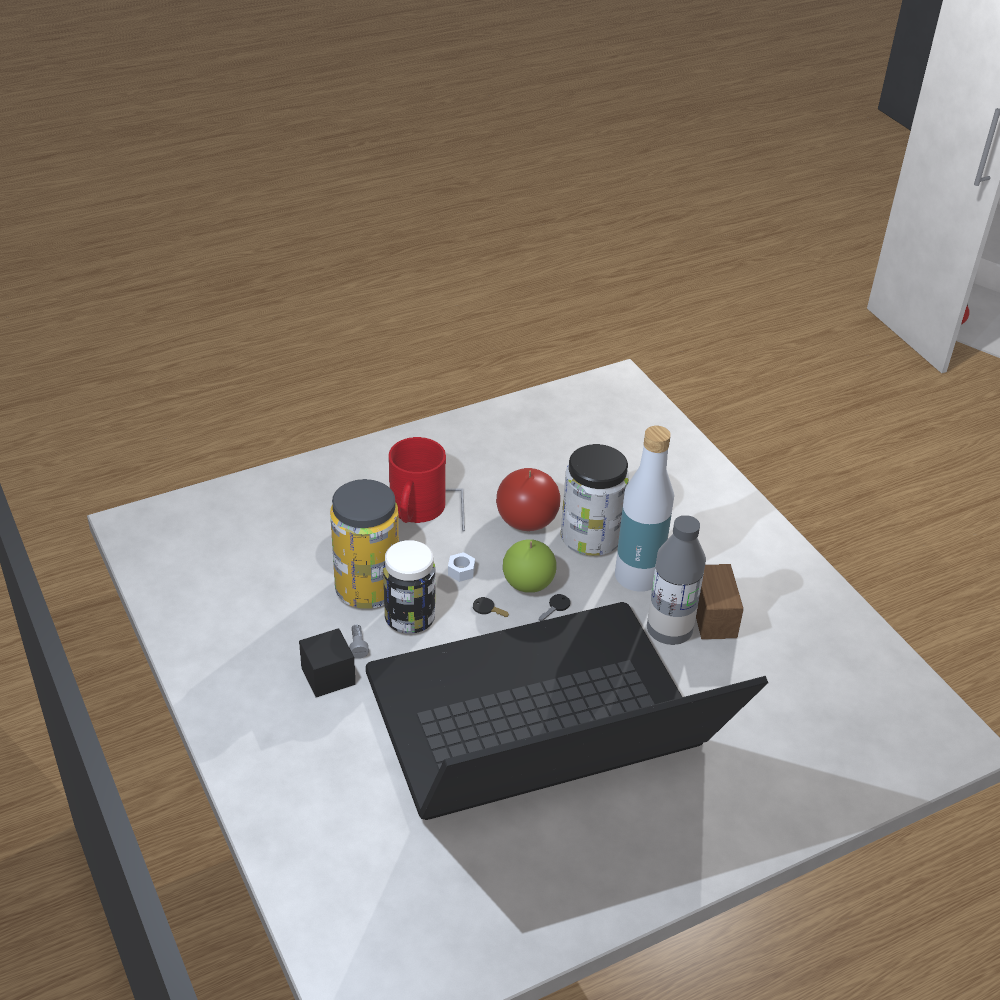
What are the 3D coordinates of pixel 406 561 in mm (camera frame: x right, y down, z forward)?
(-109, 72, 1635)

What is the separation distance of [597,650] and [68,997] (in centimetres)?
96.0

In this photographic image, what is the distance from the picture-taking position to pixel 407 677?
1626 mm

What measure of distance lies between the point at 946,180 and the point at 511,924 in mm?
2183

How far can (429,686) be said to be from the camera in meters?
1.617

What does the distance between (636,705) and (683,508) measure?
36.8cm

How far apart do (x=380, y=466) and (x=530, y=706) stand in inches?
18.76

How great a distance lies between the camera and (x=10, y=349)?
3153 millimetres

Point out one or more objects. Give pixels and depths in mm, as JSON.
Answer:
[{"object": "jar", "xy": [409, 587], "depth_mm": 1634}]

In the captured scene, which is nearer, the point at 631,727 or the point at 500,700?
the point at 631,727

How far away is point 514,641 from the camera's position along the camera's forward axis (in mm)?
1674

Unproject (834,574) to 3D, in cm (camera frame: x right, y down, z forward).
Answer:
(43.0, 9.6, 179.7)

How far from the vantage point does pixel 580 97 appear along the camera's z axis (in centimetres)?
420.4

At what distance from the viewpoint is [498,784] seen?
144.3 cm

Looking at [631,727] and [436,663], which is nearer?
[631,727]

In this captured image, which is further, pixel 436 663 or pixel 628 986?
pixel 628 986

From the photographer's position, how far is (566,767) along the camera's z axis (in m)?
1.469

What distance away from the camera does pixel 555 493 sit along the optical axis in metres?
1.805
